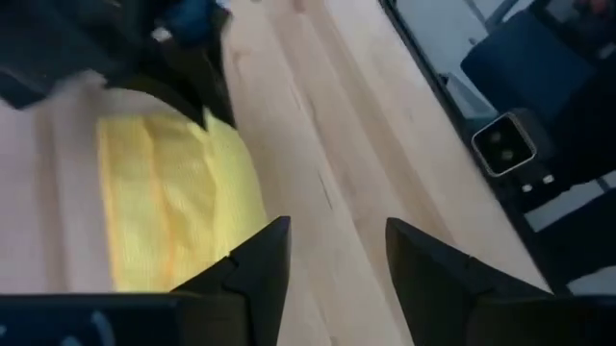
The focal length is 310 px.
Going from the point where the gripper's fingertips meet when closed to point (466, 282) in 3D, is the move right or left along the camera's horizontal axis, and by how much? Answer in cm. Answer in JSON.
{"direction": "right", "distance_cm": 2.1}

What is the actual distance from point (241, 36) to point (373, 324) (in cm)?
26.0

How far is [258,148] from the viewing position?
0.240 meters

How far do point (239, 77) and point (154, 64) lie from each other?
0.086 meters

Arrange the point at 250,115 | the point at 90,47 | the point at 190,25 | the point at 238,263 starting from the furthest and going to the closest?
the point at 250,115
the point at 190,25
the point at 90,47
the point at 238,263

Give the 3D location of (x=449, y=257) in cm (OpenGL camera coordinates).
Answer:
(3.3, -1.9, -7.3)

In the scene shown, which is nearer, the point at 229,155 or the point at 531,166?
the point at 229,155

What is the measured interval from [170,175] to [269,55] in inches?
5.55

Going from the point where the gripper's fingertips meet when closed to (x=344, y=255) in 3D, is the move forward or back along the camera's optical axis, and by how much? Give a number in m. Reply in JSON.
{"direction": "forward", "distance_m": 0.113}

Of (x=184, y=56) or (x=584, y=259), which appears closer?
(x=184, y=56)

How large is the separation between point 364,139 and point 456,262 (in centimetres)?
20.6

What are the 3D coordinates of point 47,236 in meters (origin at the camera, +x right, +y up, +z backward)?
(-0.153, -0.036, -0.180)

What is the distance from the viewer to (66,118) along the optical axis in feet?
0.689

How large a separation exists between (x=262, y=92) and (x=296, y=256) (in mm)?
138

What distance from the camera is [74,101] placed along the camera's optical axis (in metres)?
0.216

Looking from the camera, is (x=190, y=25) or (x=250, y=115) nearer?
(x=190, y=25)

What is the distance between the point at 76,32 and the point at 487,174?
305mm

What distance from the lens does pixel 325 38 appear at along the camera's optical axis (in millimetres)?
309

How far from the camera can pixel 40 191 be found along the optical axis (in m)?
0.188

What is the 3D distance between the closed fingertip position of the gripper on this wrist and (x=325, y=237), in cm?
11.8

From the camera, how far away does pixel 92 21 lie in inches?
4.72

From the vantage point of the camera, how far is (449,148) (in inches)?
11.49

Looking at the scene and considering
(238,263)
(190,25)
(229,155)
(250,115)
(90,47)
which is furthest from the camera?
(250,115)

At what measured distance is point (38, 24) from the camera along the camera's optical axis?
0.383 ft

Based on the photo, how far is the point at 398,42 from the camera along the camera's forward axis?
1.103ft

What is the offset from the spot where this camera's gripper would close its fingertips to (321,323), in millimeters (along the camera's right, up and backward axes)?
(-3, -76, -90)

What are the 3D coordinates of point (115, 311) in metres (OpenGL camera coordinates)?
(-0.022, -0.015, -0.034)
